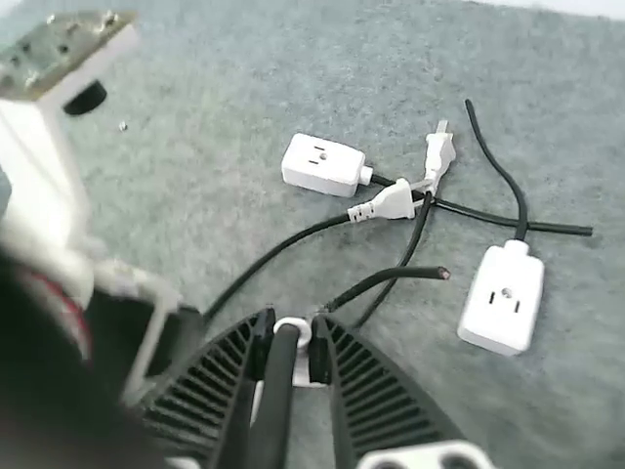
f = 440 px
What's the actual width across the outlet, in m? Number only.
0.033
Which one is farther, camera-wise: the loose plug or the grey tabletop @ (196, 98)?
grey tabletop
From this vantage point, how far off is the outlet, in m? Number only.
0.275
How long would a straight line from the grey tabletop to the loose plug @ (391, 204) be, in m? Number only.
0.199
